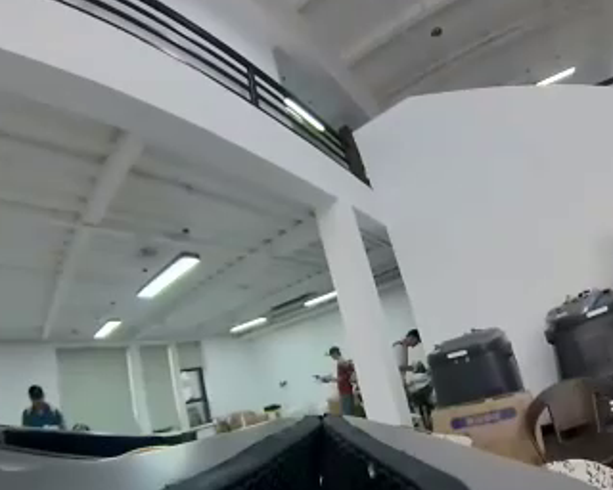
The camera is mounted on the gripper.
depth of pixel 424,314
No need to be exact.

8 ft.

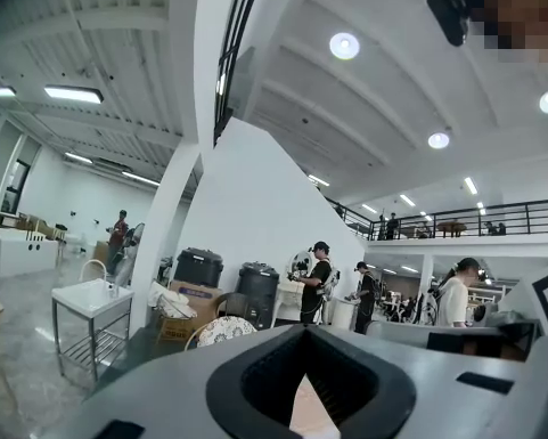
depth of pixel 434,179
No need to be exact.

14 ft.

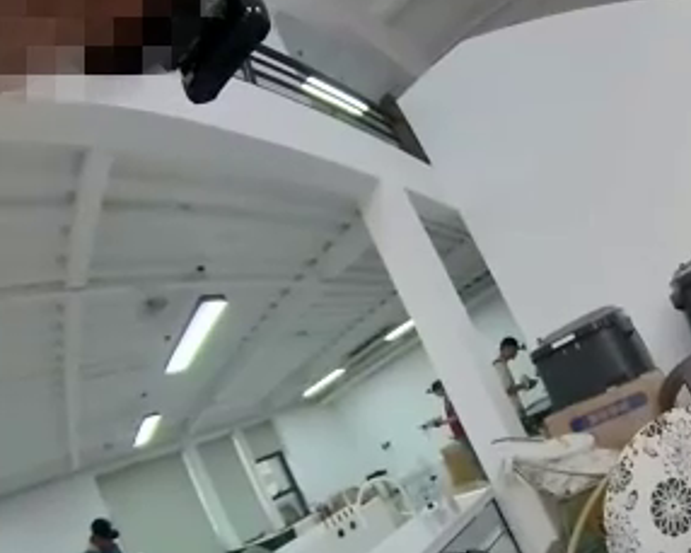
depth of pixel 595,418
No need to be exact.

4 ft.

